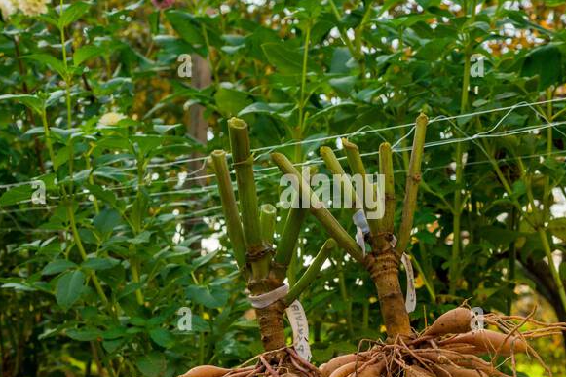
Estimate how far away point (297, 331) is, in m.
2.27
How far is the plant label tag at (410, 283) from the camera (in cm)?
215.0
